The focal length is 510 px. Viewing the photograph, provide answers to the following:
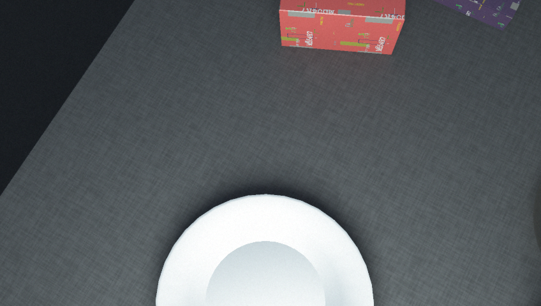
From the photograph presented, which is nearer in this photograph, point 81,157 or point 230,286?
point 230,286

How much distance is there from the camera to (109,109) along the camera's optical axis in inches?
23.07

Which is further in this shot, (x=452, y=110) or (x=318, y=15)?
(x=452, y=110)

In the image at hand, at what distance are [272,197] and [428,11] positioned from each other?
0.936ft

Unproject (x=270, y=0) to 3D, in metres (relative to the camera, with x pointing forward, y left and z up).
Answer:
(0.610, 0.000, 0.181)

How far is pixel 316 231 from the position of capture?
522mm

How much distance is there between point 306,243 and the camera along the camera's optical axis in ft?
1.728

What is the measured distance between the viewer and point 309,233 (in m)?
0.525

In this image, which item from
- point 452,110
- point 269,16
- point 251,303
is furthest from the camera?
point 269,16

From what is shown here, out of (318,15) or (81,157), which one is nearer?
(318,15)

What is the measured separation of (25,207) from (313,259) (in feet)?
1.042

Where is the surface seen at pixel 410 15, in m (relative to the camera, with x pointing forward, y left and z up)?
(0.595, -0.162, 0.159)

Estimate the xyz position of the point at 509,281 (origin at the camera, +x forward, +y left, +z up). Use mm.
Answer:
(514, -239, -129)

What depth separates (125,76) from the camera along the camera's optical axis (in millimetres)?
595

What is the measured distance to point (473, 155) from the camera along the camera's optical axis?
0.548 meters

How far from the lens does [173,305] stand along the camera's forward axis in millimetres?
510

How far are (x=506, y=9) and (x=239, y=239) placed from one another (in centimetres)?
38.0

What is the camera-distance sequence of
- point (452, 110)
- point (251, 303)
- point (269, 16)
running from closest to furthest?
1. point (251, 303)
2. point (452, 110)
3. point (269, 16)

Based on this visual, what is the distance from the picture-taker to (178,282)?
0.516 m

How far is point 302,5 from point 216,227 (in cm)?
24.2

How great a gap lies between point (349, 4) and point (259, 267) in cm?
28.2

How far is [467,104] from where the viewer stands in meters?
0.563

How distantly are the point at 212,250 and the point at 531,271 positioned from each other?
323 millimetres
